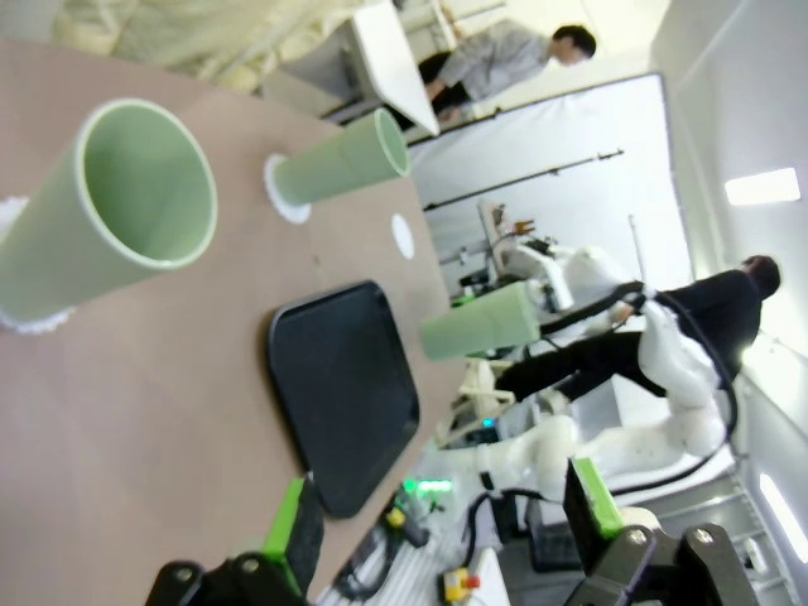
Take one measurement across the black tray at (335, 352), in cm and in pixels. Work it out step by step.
Real size ≈ 26.3 cm
Opposite edges: (316, 298), (375, 486)
Size in the image = √((375 − 316)² + (486 − 298)²) = 197 px
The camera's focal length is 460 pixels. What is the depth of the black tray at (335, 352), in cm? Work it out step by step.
Distance = focal length × real size / size in the image = 460 × 26.3 / 197 = 61.4 cm
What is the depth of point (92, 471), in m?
0.257
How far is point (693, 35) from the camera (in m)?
2.326
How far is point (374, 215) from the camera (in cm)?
84.9
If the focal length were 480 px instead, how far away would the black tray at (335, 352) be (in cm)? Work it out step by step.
Distance = focal length × real size / size in the image = 480 × 26.3 / 197 = 64.1 cm
